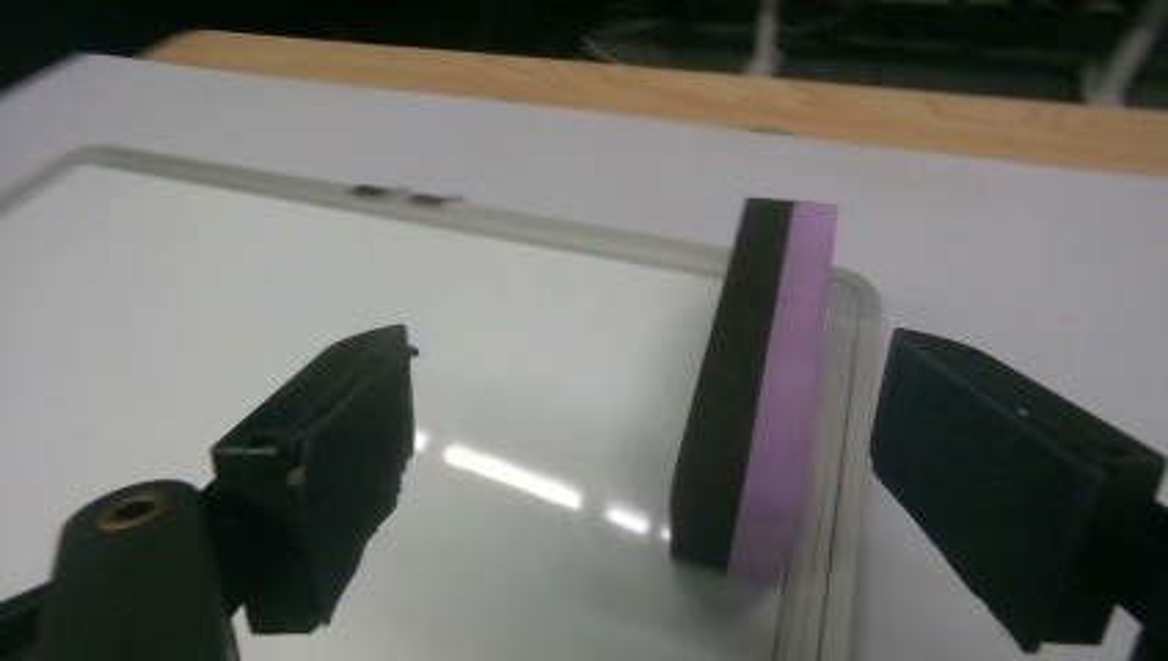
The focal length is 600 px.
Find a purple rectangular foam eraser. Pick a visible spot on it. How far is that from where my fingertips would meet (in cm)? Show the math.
Where the fingertips would meet: at (630, 365), depth ≈ 11.2 cm
Purple rectangular foam eraser: at (745, 458), depth ≈ 13.3 cm
Ahead = object depth - fingertip depth = 13.3 - 11.2 = 2.1 cm
Right of the fingertips ≈ 2.7 cm
Down from the fingertips ≈ 2.2 cm
Distance = √(ahead² + right² + down²) = √(2.1² + 2.7² + 2.2²) = 4.1 cm
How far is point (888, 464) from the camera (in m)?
0.090
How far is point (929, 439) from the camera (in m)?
0.082
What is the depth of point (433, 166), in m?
0.324
